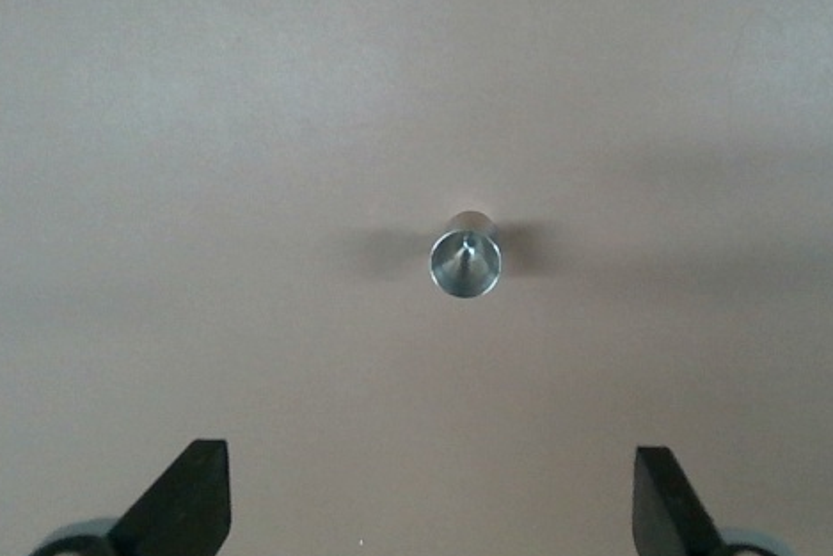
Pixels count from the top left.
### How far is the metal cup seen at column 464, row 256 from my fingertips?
That's about 31.5 centimeters.

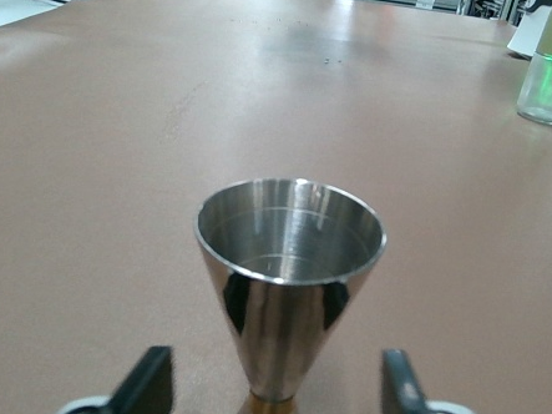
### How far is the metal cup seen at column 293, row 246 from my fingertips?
That's about 5.4 centimeters.

